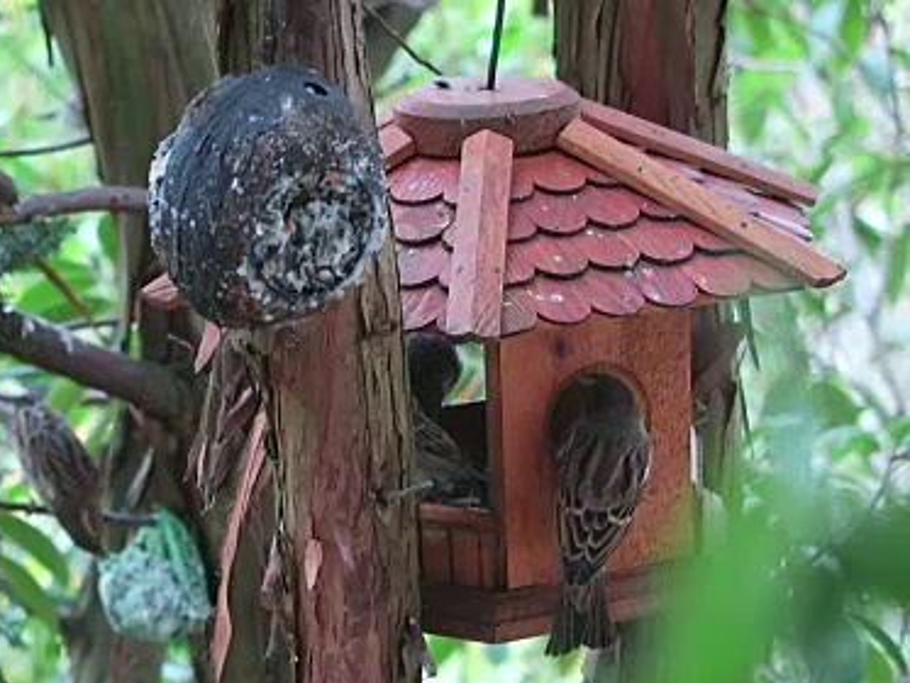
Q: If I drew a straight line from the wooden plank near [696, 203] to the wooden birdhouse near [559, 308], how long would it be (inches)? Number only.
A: 4.6
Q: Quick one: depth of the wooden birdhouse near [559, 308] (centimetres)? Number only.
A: 132.0
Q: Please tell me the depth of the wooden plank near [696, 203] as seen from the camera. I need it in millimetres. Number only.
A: 1390
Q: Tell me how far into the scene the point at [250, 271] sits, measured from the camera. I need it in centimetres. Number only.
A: 119.8
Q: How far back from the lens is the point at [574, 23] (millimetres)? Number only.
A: 1601
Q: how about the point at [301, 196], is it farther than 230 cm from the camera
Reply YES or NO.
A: NO
